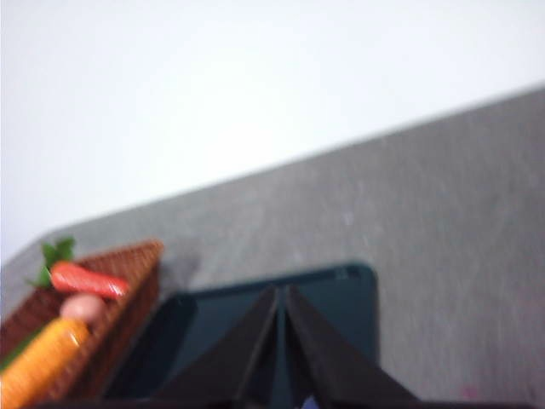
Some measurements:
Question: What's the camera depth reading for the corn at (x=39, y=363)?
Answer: ~39.7 centimeters

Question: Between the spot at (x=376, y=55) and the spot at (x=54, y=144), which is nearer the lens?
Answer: the spot at (x=376, y=55)

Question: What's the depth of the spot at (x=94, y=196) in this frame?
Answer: ~94.0 centimeters

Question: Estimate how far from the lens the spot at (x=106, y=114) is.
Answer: ~82.4 centimeters

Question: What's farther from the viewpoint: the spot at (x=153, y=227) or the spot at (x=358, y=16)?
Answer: the spot at (x=153, y=227)

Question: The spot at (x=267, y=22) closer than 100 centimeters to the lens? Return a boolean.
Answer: true

